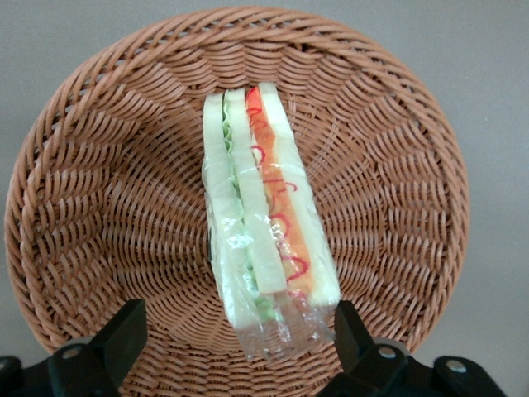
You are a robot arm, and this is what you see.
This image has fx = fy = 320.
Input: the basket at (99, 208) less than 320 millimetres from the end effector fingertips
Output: Yes.
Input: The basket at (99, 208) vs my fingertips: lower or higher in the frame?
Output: Higher.
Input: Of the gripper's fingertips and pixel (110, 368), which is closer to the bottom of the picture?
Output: Pixel (110, 368).
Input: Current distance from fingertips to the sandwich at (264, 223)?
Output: About 2 inches.
